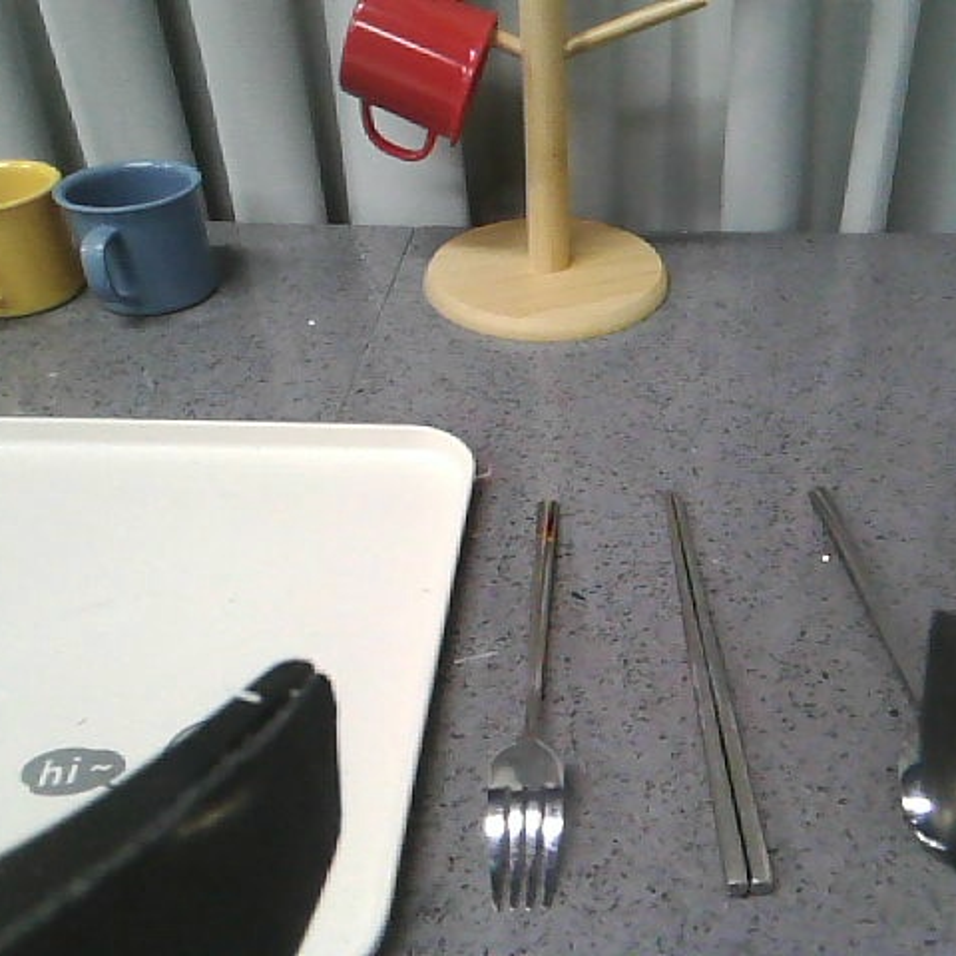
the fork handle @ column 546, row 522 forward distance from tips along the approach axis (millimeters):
287
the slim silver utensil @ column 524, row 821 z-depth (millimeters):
303
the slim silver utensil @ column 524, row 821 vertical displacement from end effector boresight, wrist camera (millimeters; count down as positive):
141
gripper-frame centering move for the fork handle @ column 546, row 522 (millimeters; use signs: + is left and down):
[36, 105]
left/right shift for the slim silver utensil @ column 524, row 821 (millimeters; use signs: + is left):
33
